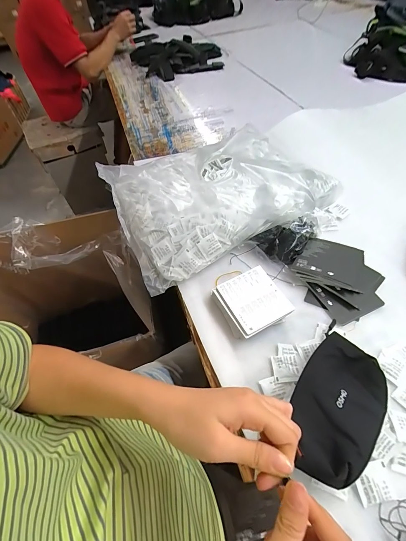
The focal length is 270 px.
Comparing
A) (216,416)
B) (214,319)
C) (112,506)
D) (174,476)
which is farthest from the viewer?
(214,319)

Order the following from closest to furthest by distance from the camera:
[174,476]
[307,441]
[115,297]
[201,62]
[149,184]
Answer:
1. [307,441]
2. [174,476]
3. [149,184]
4. [115,297]
5. [201,62]

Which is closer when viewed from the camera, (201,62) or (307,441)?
(307,441)

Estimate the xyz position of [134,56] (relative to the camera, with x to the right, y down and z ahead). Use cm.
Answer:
(-40.5, -127.3, 157.4)

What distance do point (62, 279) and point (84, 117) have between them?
1303mm

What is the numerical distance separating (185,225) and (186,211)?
31 mm

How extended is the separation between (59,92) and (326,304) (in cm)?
194.4

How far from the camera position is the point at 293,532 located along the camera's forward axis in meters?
0.18

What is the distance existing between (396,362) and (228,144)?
571 mm

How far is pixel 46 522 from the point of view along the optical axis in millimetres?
207

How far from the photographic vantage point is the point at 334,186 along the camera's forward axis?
0.59 meters

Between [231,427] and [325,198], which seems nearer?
[231,427]

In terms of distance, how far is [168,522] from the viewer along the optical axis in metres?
0.29

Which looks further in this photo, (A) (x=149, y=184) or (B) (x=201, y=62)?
(B) (x=201, y=62)

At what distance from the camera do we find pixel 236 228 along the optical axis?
0.51 meters

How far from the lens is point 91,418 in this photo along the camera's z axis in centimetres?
31.2

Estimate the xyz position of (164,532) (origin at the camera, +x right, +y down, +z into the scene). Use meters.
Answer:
(-0.041, 0.278, 0.282)

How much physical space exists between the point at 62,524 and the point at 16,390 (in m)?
0.13

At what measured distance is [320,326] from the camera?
436 millimetres

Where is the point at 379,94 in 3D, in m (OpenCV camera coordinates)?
(0.749, -0.751, 1.128)

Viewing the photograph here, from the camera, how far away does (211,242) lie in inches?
19.69

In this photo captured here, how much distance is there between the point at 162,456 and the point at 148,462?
1.31 inches

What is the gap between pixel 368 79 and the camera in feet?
3.66
